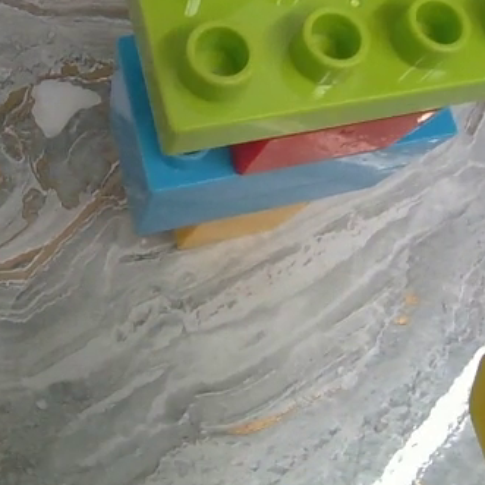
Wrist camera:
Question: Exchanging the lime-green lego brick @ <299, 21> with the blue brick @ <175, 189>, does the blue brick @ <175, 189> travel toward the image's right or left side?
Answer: right

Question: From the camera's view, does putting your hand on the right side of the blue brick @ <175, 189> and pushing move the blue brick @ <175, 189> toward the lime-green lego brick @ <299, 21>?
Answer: no

